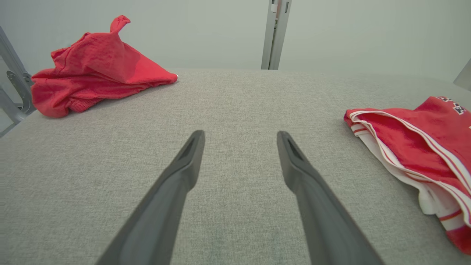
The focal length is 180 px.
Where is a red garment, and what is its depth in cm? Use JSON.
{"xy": [102, 71], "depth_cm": 25.7}
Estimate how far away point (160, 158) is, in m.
0.21
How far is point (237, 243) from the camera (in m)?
0.15
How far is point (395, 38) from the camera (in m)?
0.72
